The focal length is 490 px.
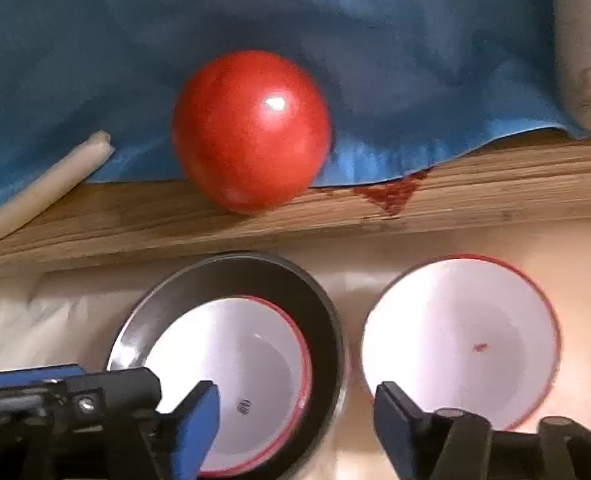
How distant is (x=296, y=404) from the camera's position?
19.6cm

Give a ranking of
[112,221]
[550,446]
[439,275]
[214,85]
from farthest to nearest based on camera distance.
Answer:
[112,221] → [439,275] → [214,85] → [550,446]

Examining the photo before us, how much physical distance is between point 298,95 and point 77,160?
6.28 inches

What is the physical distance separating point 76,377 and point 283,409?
0.330 ft

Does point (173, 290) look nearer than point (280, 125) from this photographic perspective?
No

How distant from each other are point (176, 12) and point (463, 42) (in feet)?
0.443

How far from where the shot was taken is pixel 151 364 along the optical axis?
9.36 inches

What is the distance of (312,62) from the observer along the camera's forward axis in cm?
22.5

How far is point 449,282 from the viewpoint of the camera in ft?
0.743

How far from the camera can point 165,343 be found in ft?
0.796

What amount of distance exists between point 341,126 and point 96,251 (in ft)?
0.489

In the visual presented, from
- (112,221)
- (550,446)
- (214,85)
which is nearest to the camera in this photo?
(550,446)

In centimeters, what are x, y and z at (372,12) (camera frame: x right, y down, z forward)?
(3.4, -10.2, 20.2)

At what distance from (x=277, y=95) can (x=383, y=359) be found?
12.8 centimetres

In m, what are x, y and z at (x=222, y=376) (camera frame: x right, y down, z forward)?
(-0.037, 0.069, 0.243)

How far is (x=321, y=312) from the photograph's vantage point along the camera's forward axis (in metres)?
0.213

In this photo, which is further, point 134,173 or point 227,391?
point 134,173

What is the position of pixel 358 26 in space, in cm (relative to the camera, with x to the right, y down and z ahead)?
(2.8, -9.7, 20.9)

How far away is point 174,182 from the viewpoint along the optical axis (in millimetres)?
267

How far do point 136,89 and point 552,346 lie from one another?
0.247m

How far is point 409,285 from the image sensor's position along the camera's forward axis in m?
0.226

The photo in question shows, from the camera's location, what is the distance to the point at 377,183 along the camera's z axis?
0.718 ft

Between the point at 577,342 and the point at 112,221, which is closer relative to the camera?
the point at 577,342
